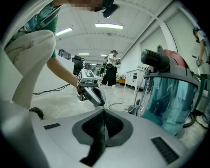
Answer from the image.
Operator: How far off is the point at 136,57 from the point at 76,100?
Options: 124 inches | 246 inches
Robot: 124 inches
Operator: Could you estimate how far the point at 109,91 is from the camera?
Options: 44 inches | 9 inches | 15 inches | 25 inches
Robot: 44 inches
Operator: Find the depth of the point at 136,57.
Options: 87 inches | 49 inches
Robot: 87 inches
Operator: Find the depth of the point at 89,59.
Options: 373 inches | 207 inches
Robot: 207 inches
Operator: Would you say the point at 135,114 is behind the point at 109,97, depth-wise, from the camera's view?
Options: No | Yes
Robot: No
